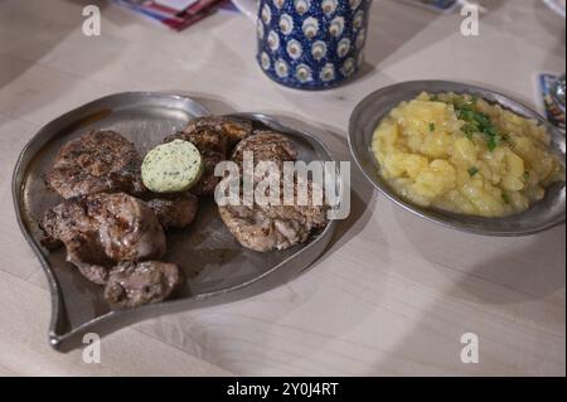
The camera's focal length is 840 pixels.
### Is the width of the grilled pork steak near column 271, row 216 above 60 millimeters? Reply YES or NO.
YES

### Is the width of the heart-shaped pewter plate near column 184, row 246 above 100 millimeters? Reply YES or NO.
YES

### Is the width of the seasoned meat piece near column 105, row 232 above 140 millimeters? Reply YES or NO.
NO

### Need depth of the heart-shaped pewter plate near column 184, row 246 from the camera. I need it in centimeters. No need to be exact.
Around 70 centimeters.

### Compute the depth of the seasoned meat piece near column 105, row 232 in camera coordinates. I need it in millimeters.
Around 663 millimeters.

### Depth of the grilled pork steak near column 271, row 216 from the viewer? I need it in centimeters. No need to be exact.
The depth is 70 centimeters.

